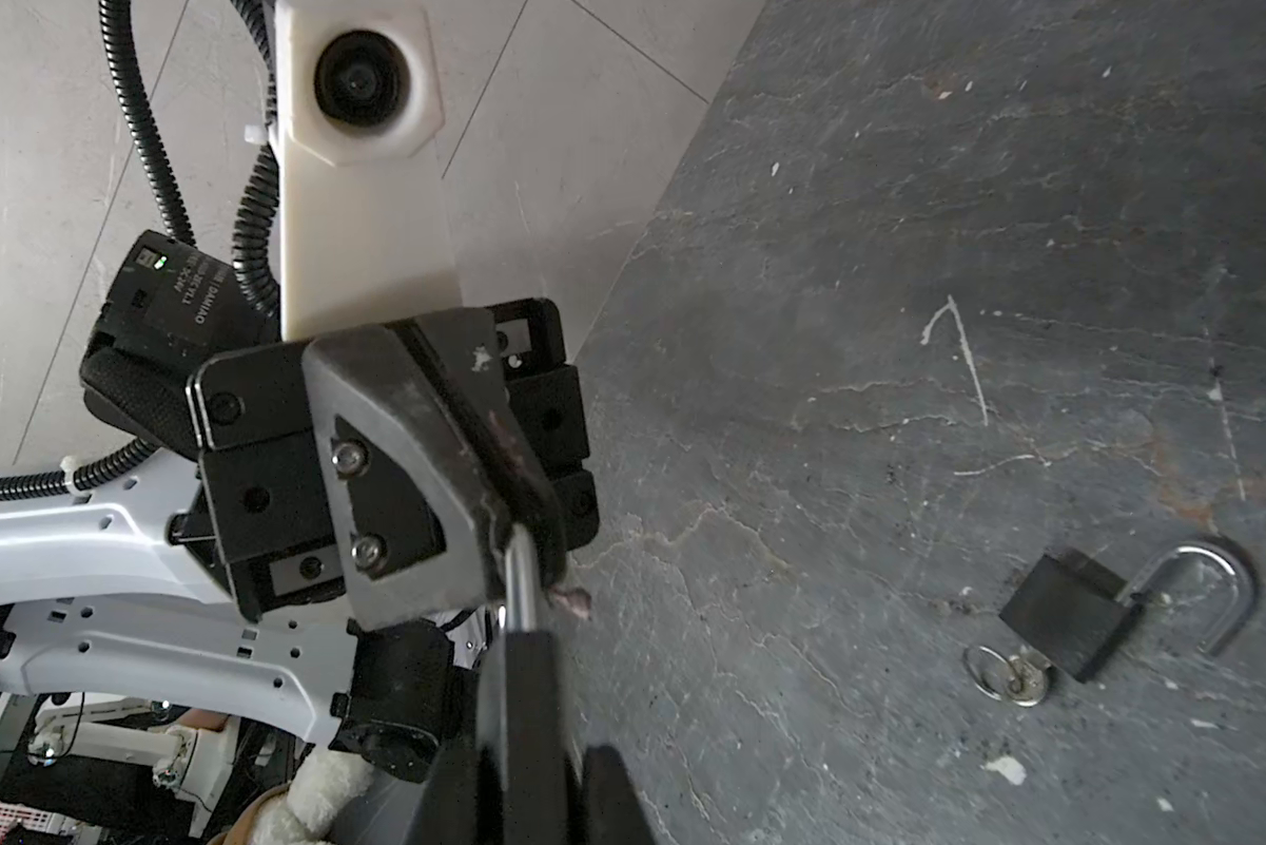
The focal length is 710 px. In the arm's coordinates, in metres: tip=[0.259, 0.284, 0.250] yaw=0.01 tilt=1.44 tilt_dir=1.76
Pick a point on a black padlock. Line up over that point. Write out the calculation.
Black padlock: at (1060, 611)
Where the gripper would land: (521, 776)
Error right in the image ≈ 0.010 m
Error up in the image ≈ 0.099 m
Image right, in the arm's axes = (cos(yaw), sin(yaw)) = (cos(0.01), sin(0.01)) = (1.000, 0.010)
Image up, in the arm's axes = (-sin(yaw), cos(yaw)) = (-0.010, 1.000)
Move = error right × image right + error up × image up = 0.010 × (1.000, 0.010) + 0.099 × (-0.010, 1.000) = (0.009, 0.099) m
Goal = tip + move = (0.259, 0.284) + (0.009, 0.099) = (0.268, 0.383) m
Length of the move = √(0.009² + 0.099²) = 0.099 m
Already lined up (within 0.02 m)? 0.099 ≥ 0.02, so no
